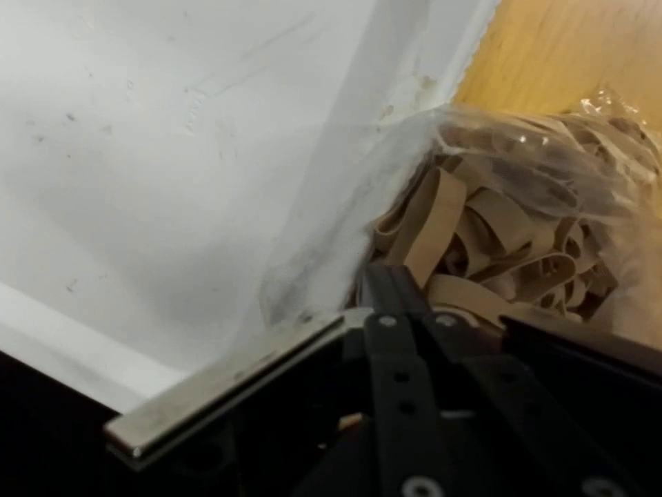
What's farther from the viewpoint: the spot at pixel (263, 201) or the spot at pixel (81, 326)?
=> the spot at pixel (81, 326)
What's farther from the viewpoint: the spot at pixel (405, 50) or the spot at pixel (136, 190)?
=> the spot at pixel (136, 190)
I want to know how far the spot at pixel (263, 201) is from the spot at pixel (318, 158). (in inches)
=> 1.4 inches
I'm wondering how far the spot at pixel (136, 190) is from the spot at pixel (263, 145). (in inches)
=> 2.8 inches
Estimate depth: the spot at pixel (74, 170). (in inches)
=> 10.1 inches
